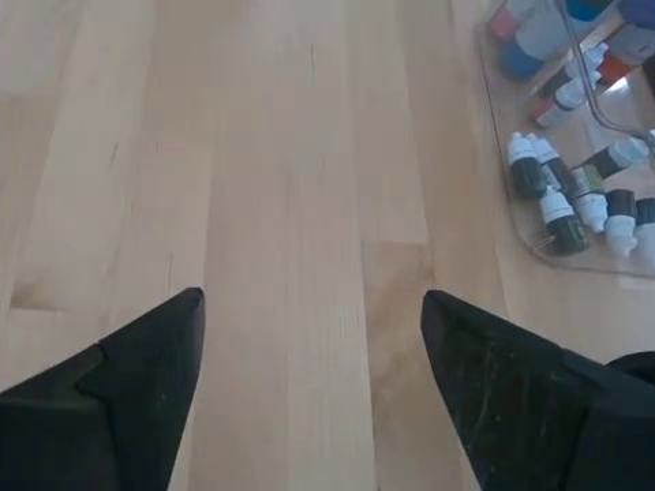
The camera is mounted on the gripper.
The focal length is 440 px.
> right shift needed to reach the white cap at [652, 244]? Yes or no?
Yes
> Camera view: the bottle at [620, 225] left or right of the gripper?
right
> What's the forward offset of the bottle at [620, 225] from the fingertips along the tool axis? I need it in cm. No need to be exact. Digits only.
18
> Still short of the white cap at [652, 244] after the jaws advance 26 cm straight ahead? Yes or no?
No
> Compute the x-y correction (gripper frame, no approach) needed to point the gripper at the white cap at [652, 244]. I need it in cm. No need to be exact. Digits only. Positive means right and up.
(25, -5)
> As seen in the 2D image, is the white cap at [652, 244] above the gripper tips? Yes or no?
Yes
